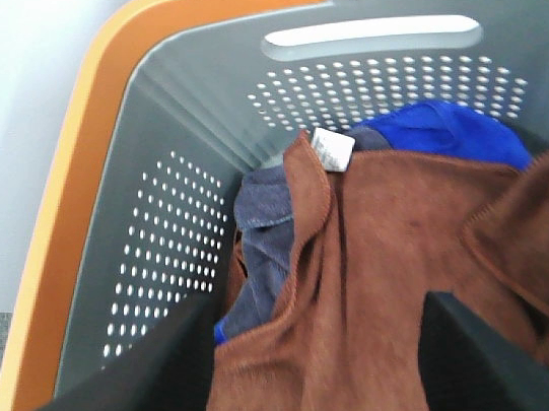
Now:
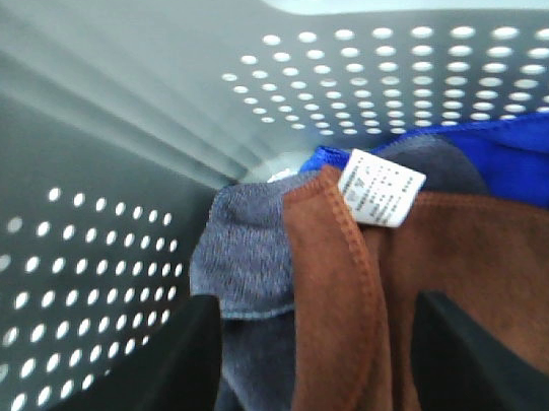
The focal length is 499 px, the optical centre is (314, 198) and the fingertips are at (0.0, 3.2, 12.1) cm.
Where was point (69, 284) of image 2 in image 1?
[177, 204]
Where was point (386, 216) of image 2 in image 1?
[337, 164]
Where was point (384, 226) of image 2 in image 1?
[337, 171]
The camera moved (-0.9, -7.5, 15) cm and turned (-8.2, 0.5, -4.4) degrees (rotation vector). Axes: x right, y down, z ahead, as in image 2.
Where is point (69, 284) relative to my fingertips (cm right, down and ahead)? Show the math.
Match in image 1: (177, 204)
Lens distortion: small
Corrected for the turn = (177, 204) rotated by (8.2, -0.5, 4.4) degrees = (174, 121)
Shift in y = 121 - 284 = -163 px
Pixels from centre = 121 - 198 = -77 px
Depth = (focal length · move down - pixels from centre · move ahead) / shift = (499 · (-7.5) - (-77) · 15) / (-163) = (-3742.5 - (-1155)) / (-163) = -2587.5 / (-163) = 15.9 cm
Right of the camera = (x - centre x) · depth / focal length = (69 - 314) · 15.9 / 499 = -7.8 cm
Down from the camera = (y - centre y) · depth / focal length = (284 - 198) · 15.9 / 499 = 2.7 cm
Offset = (right, down, depth) - fingertips = (-7.8, 2.7, 15.9) - (0.0, 3.2, 12.1) = (-7.8, -0.5, 3.8) cm
If I closed now, would that point be between the fingertips? no
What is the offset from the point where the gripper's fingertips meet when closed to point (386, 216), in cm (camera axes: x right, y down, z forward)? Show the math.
Match in image 1: (337, 164)
Lens distortion: small
Corrected for the turn = (337, 164) rotated by (8.2, -0.5, 4.4) degrees = (338, 93)
Shift in y = 93 - 216 = -123 px
Pixels from centre = 93 - 198 = -105 px
Depth = (focal length · move down - pixels from centre · move ahead) / shift = (499 · (-7.5) - (-105) · 15) / (-123) = (-3742.5 - (-1575)) / (-123) = -2167.5 / (-123) = 17.6 cm
Right of the camera = (x - centre x) · depth / focal length = (386 - 314) · 17.6 / 499 = 2.5 cm
Down from the camera = (y - centre y) · depth / focal length = (216 - 198) · 17.6 / 499 = 0.6 cm
Offset = (right, down, depth) - fingertips = (2.5, 0.6, 17.6) - (0.0, 3.2, 12.1) = (2.5, -2.6, 5.5) cm
If I closed now, would that point be between the fingertips? no
